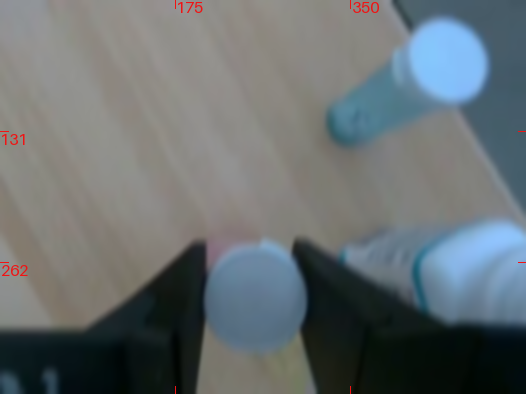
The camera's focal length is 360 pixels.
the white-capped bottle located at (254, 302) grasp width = 1.0 in
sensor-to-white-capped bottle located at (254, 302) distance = 3.4 in
